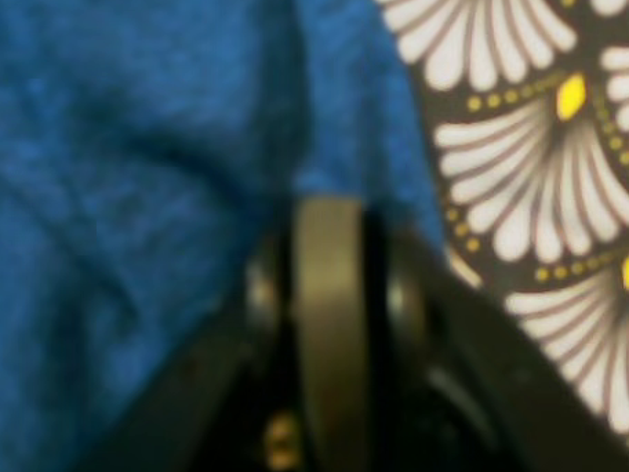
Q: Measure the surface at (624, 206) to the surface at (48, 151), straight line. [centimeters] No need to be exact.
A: The distance is about 9 cm.
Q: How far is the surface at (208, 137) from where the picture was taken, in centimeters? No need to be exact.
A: The depth is 12 cm.
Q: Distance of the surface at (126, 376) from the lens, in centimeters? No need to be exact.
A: It's 11 cm away.
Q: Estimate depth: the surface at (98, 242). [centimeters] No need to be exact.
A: 12 cm or so.
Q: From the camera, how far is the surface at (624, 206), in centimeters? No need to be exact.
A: Maybe 12 cm.
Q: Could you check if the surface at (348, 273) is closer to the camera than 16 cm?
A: yep
